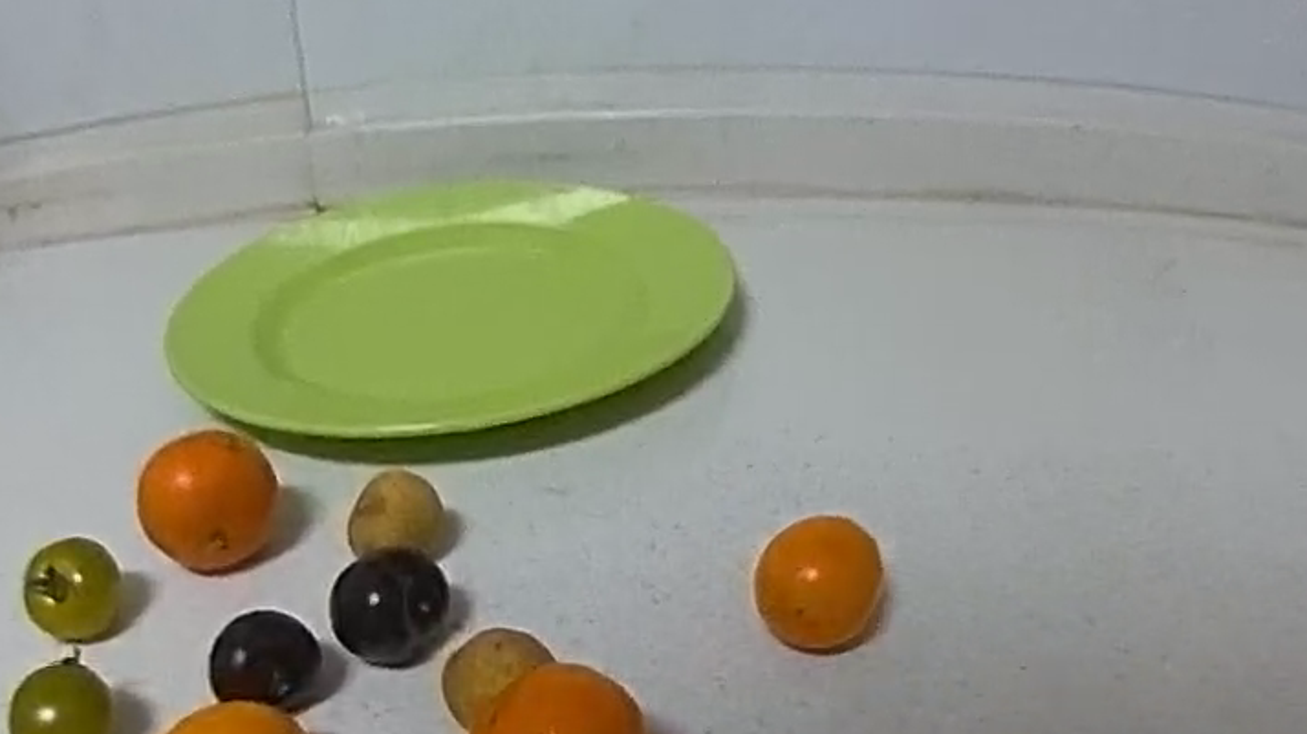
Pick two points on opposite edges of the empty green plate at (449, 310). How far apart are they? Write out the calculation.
Real size ≈ 21.8 cm
Edge pixels: (164, 342), (738, 283)
Size in pixels = √((738 - 164)² + (342 - 283)²) = 577 px
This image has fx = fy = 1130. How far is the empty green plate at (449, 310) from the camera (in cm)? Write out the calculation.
Distance from the camera = focal length · real size / size in pixels = 1130 · 21.8 / 577 = 42.7 cm
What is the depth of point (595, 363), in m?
0.38
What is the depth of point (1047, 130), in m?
0.50
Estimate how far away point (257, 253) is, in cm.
47.2
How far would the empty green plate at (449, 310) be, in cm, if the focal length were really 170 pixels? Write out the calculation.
Distance from the camera = focal length · real size / size in pixels = 170 · 21.8 / 577 = 6.4 cm
